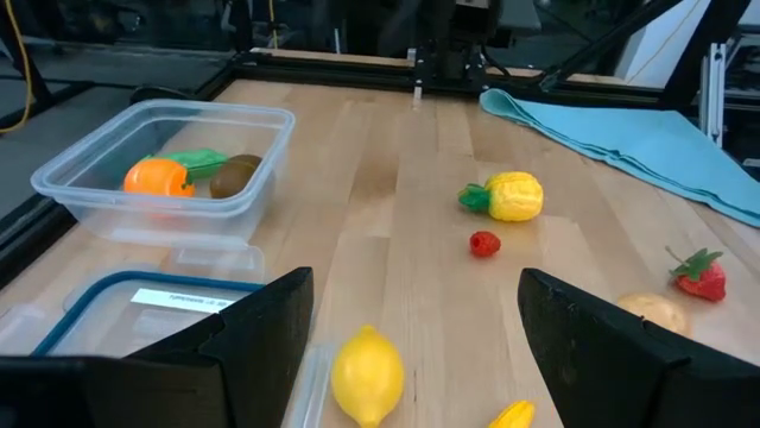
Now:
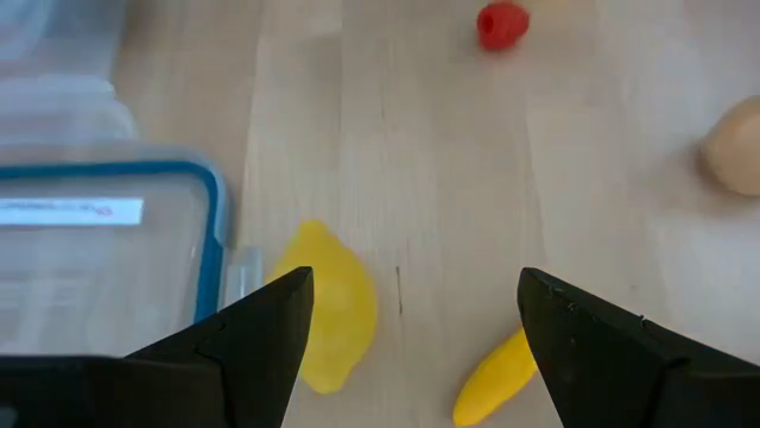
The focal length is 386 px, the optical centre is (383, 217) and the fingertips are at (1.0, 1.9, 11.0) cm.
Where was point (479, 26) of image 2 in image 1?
[471, 243]
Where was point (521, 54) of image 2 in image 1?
[496, 262]
